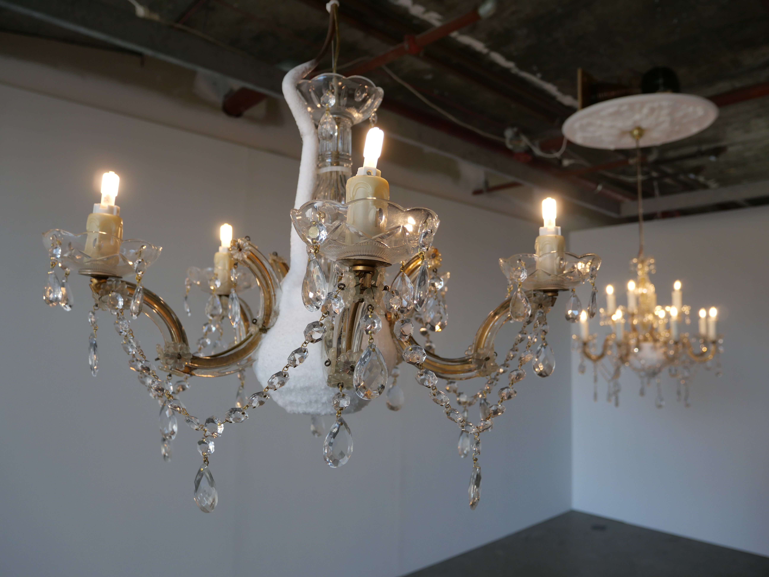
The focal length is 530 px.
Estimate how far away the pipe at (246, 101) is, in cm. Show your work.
Edge pixels: (225, 113), (256, 90)
True span ≈ 18.0 cm
Apparent span = √((256 - 225)² + (113 - 90)²) = 39 px
Depth = focal length · true span / apparent span = 530 · 18.0 / 39 = 244.6 cm
